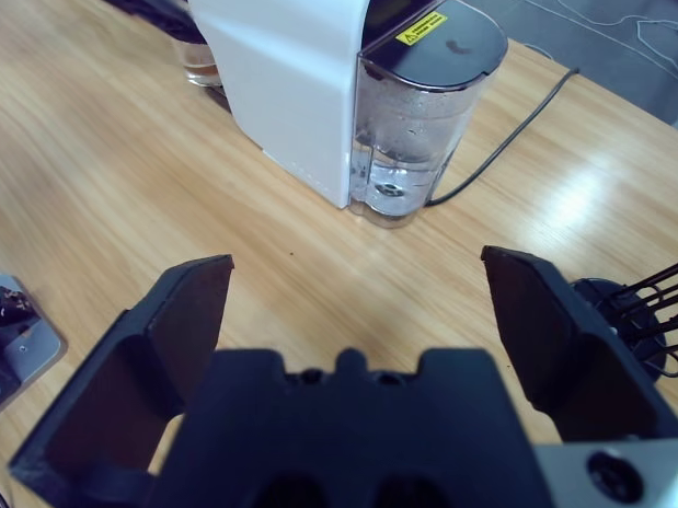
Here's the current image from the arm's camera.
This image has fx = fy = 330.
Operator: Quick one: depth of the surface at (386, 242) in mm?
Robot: around 341 millimetres
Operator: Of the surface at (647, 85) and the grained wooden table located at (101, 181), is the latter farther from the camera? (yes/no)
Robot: no
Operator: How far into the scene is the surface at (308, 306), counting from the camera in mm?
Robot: around 308 millimetres
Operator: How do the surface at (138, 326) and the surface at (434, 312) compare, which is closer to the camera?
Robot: the surface at (138, 326)
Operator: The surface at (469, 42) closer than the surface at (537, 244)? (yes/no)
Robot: yes
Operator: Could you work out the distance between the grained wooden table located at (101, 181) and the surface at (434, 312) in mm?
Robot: around 384 millimetres
